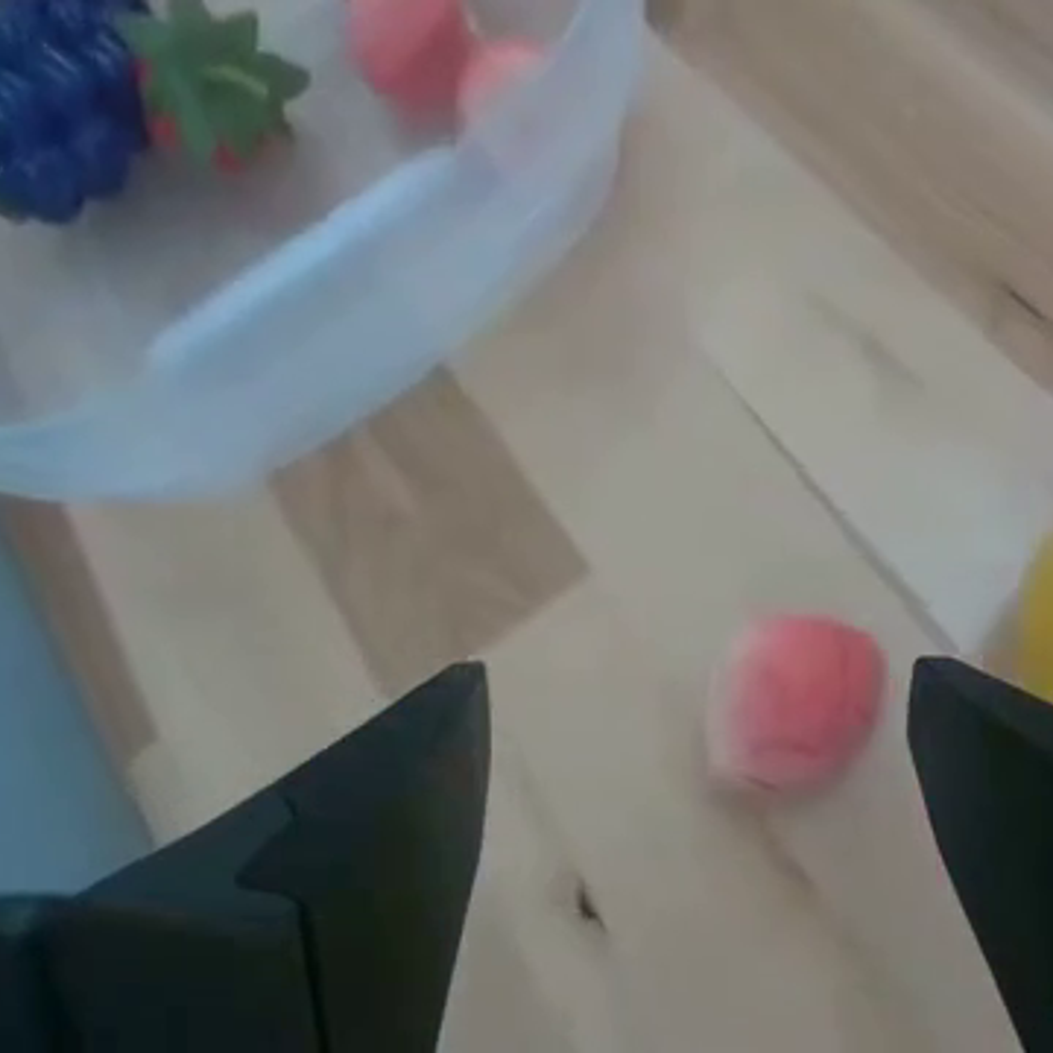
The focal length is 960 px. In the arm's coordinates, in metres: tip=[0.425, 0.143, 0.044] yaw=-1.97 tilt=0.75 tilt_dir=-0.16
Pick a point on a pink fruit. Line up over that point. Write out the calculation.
Pink fruit: at (799, 682)
Going straight down, the gripper lands at: (738, 741)
Error right in the image ~ 0.010 m
Error up in the image ~ 0.008 m
Image right, in the arm's axes = (cos(yaw), sin(yaw)) = (cos(-1.97), sin(-1.97)) = (-0.389, -0.921)
Image up, in the arm's axes = (-sin(yaw), cos(yaw)) = (0.921, -0.389)
Move = error right * image right + error up * image up = 0.010 * (-0.389, -0.921) + 0.008 * (0.921, -0.389) = (0.003, -0.012) m
Goal = tip + move = (0.425, 0.143) + (0.003, -0.012) = (0.428, 0.131) m
Distance to move = sqrt(0.003**2 + (-0.012)**2) = 0.012 m
Already lined up (within 0.02 m)? 0.012 < 0.02, so yes
